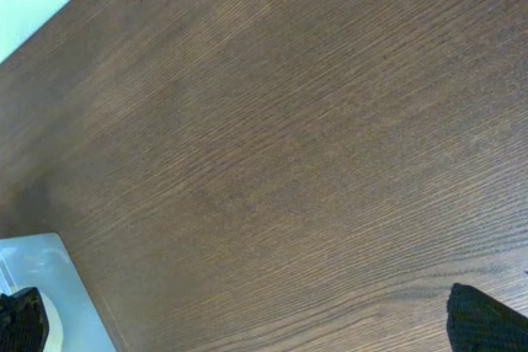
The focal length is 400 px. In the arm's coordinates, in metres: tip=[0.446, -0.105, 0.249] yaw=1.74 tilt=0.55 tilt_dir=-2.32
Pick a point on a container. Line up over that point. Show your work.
Container: at (8, 265)
Where the gripper would land: (345, 205)
Error right in the image ≈ -0.291 m
Error up in the image ≈ -0.060 m
Image right, in the arm's axes = (cos(yaw), sin(yaw)) = (cos(1.74), sin(1.74)) = (-0.168, 0.986)
Image up, in the arm's axes = (-sin(yaw), cos(yaw)) = (-0.986, -0.168)
Move = error right * image right + error up * image up = -0.291 * (-0.168, 0.986) + (-0.060) * (-0.986, -0.168) = (0.108, -0.277) m
Target = tip + move = (0.446, -0.105) + (0.108, -0.277) = (0.554, -0.382) m
Length of the move = sqrt(0.108^2 + (-0.277)^2) = 0.297 m
Lined up already (within 0.02 m)? 0.297 >= 0.02, so no
